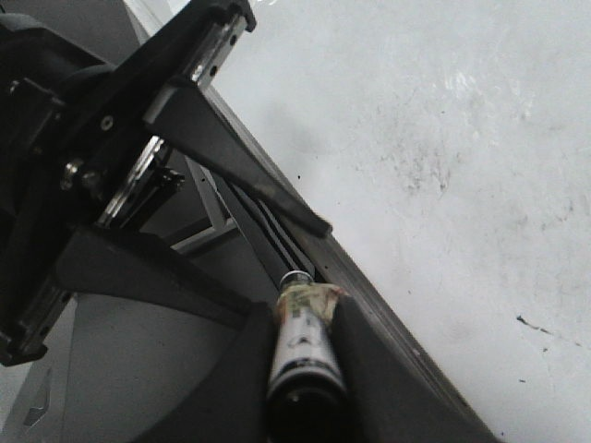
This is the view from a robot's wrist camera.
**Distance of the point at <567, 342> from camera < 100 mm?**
no

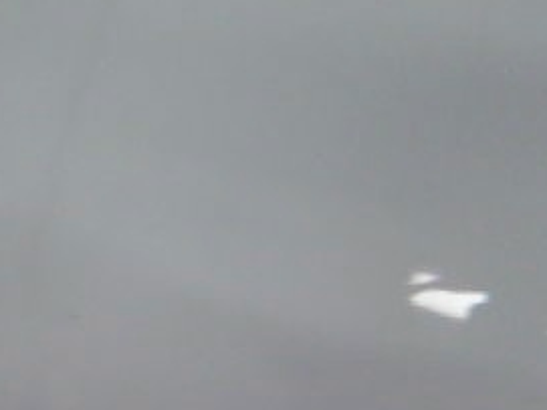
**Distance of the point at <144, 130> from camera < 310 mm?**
yes

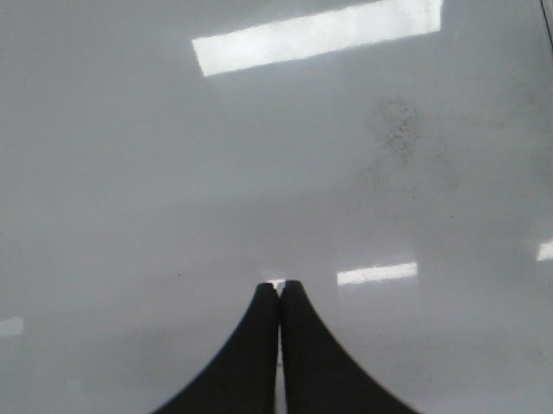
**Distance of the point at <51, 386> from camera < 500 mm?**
yes

